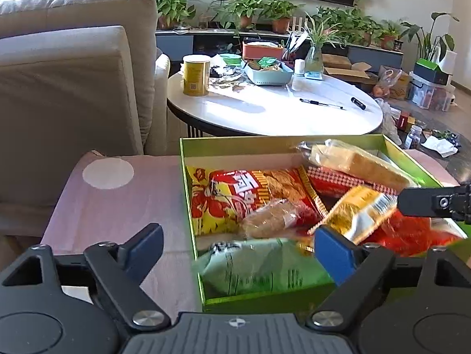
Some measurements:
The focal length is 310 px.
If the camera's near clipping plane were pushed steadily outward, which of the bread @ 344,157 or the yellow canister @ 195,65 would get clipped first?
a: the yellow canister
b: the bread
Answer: b: the bread
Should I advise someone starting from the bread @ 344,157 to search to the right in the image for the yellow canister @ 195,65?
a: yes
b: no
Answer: b: no
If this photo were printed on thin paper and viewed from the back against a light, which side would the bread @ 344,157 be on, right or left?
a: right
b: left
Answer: b: left
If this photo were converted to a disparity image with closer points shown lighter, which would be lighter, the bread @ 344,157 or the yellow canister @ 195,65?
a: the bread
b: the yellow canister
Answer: a: the bread
